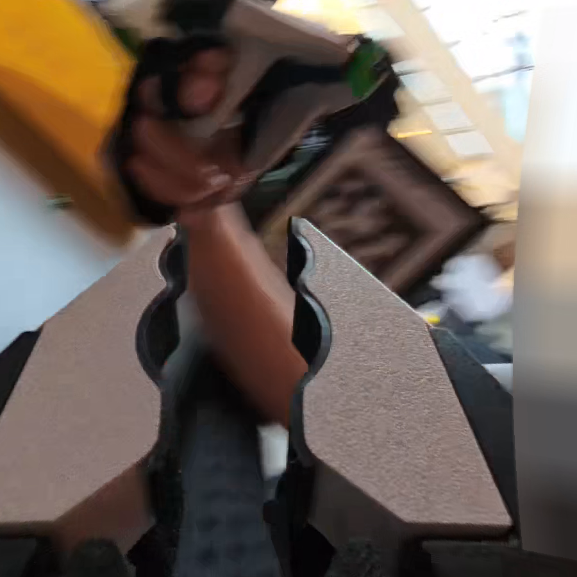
(1) which one is more distant the spot at (292, 33) or the spot at (58, 0)
Solution: the spot at (58, 0)
(2) How far apart are the spot at (58, 0) and the spot at (222, 58) in real space, point to point, in inches?
Solution: about 21.7 inches
(3) Need depth of the spot at (93, 340) from the camera. I need it in inches.
Solution: about 3.5 inches
(4) How much farther than the spot at (222, 58) is the spot at (130, 9) from the camera, in inches?
Solution: about 23.8 inches
(5) What depth does the camera see the spot at (18, 205) at, in inches?
Solution: about 15.1 inches
(6) The spot at (39, 238) — depth, in inches?
Solution: about 14.8 inches
